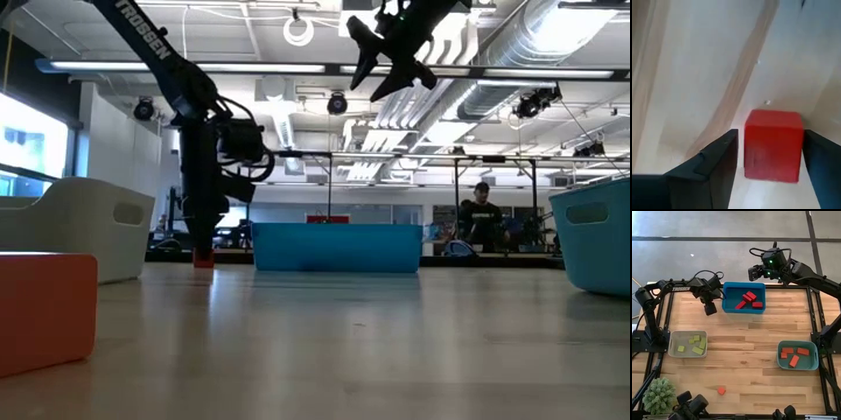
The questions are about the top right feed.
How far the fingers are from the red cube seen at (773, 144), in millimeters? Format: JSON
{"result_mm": 17}
